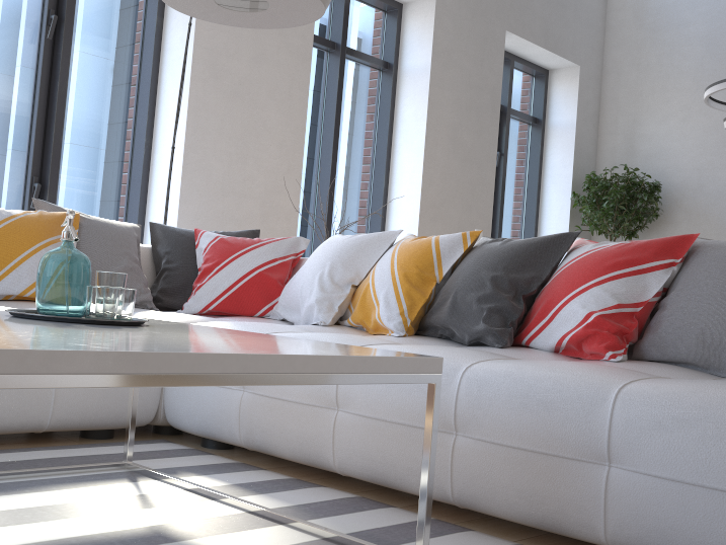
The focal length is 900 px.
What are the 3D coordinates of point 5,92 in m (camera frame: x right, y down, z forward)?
(-2.03, -1.02, 4.99)

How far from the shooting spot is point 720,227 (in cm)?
828

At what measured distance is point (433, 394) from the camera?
1845 mm

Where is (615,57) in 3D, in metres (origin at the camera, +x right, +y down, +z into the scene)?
(2.52, -2.15, 9.09)

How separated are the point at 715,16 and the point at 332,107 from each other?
13.1ft

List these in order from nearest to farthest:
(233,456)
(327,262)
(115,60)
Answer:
(233,456) < (327,262) < (115,60)

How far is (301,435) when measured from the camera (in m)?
2.64

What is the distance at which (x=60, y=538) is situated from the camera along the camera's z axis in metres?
1.82

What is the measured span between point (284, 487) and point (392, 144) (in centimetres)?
510

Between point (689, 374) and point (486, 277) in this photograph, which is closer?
point (689, 374)

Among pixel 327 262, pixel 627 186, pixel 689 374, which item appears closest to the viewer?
pixel 689 374

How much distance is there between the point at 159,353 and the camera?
134 centimetres

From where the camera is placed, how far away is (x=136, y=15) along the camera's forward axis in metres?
5.61

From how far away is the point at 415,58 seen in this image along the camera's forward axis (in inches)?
284

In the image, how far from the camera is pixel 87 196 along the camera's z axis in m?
5.40

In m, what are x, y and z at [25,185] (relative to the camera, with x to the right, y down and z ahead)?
(-1.96, -0.50, 5.10)

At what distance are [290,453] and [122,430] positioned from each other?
0.90m

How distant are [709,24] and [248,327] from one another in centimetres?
701

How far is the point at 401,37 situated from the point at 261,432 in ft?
17.1

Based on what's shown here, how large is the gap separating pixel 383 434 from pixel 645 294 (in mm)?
913

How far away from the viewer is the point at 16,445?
2809mm

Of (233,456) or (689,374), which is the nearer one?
(689,374)
